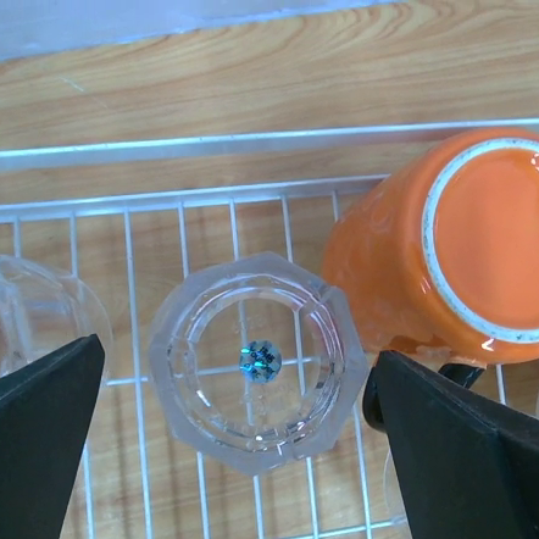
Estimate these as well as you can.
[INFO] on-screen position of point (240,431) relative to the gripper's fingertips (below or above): Below.
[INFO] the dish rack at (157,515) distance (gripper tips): 15.9 centimetres.
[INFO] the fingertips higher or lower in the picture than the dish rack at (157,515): Higher.
